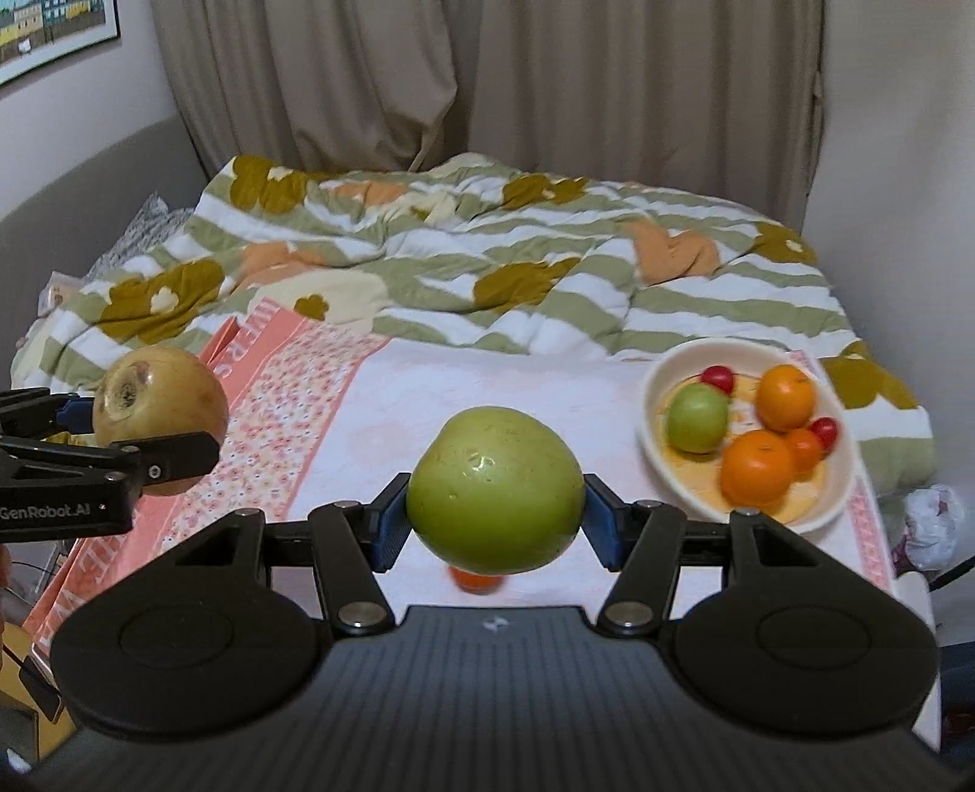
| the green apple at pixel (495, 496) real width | 46 millimeters |
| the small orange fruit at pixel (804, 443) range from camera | 289 millimeters |
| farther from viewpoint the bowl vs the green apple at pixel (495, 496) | The bowl |
